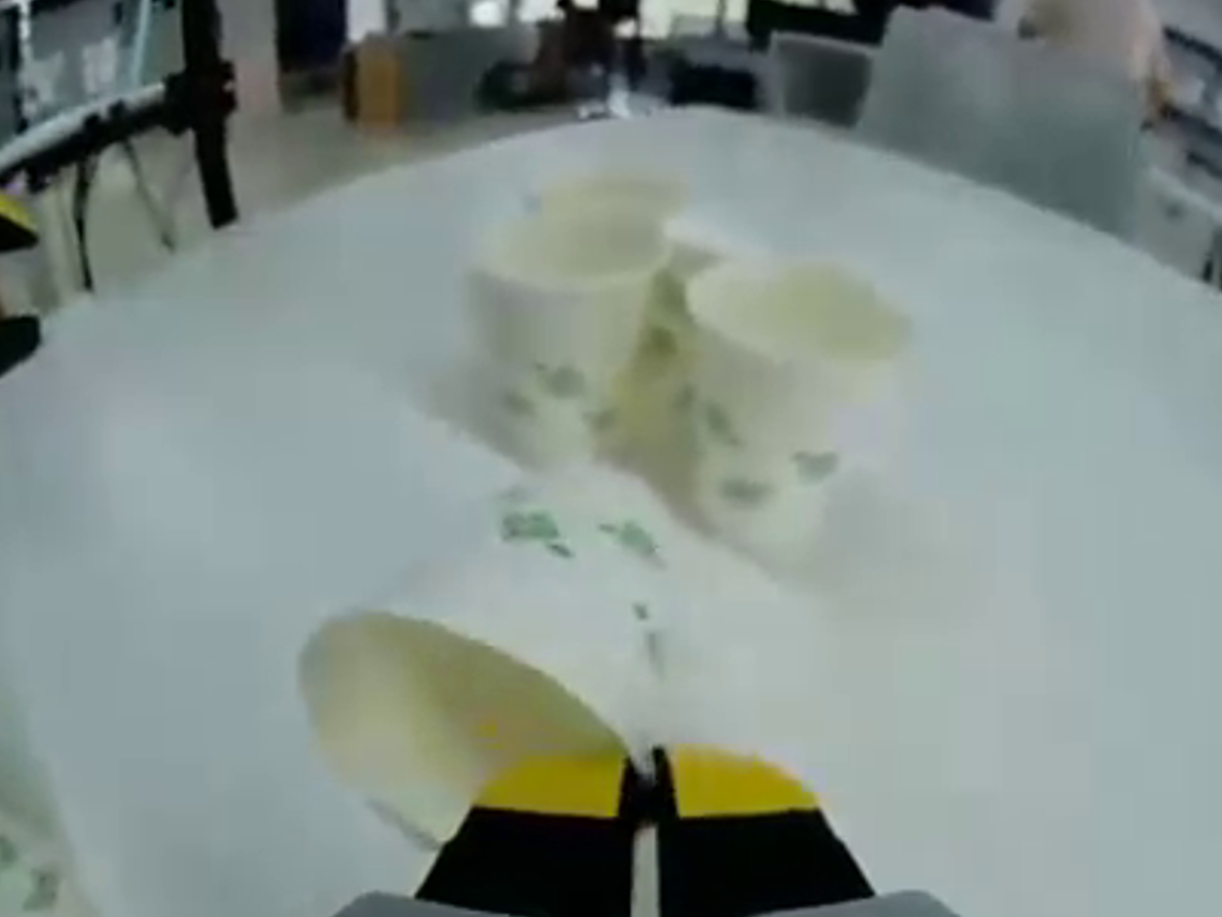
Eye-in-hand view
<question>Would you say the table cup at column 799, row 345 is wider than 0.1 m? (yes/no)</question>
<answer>no</answer>
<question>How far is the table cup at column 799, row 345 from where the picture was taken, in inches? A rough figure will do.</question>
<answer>7 in</answer>
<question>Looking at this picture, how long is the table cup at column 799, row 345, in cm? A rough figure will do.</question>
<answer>10 cm</answer>
